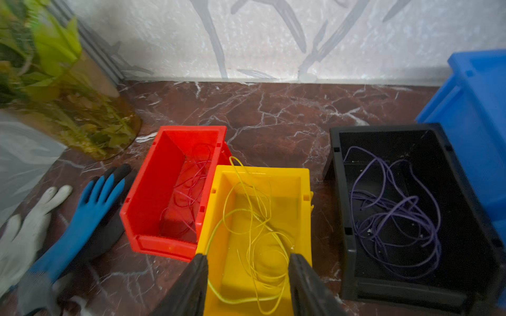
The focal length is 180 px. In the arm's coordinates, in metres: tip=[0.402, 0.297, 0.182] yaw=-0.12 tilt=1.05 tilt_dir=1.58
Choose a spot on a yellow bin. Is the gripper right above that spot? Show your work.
Yellow bin: pixel (282, 182)
Going straight down, the gripper lands at: (276, 273)
Offset right in the picture ≈ 0.020 m
Offset up in the picture ≈ 0.093 m
Picture right, in the arm's axes = (cos(yaw), sin(yaw)) = (cos(-0.12), sin(-0.12)) = (0.993, -0.120)
Picture up, in the arm's axes = (-sin(yaw), cos(yaw)) = (0.120, 0.993)
Move = offset right · picture right + offset up · picture up = 0.020 · (0.993, -0.120) + 0.093 · (0.120, 0.993) = (0.031, 0.090) m
Goal = tip + move = (0.402, 0.297) + (0.031, 0.090) = (0.433, 0.387) m
Length of the move = √(0.031² + 0.090²) = 0.095 m
Lined up (within 0.02 m)? 0.095 ≥ 0.02, so no
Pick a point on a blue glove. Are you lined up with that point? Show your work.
Blue glove: pixel (102, 191)
Going straight down, the gripper lands at: (276, 273)
Offset right in the picture ≈ -0.303 m
Offset up in the picture ≈ 0.119 m
Picture right, in the arm's axes = (cos(yaw), sin(yaw)) = (cos(-0.12), sin(-0.12)) = (0.993, -0.120)
Picture up, in the arm's axes = (-sin(yaw), cos(yaw)) = (0.120, 0.993)
Move = offset right · picture right + offset up · picture up = -0.303 · (0.993, -0.120) + 0.119 · (0.120, 0.993) = (-0.287, 0.155) m
Goal = tip + move = (0.402, 0.297) + (-0.287, 0.155) = (0.115, 0.452) m
Length of the move = √((-0.287)² + 0.155²) = 0.326 m
Lined up (within 0.02 m)? 0.326 ≥ 0.02, so no
